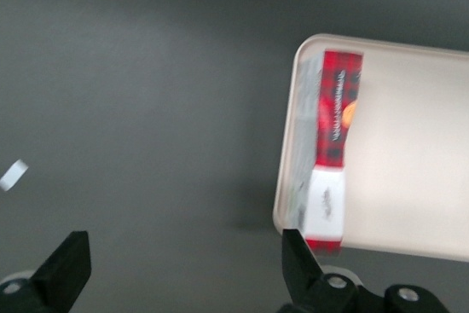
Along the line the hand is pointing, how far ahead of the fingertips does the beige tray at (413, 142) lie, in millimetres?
around 276 mm
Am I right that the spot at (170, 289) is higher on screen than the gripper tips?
no
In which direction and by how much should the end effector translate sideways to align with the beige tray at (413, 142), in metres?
right: 0.288 m
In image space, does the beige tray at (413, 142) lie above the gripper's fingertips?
yes
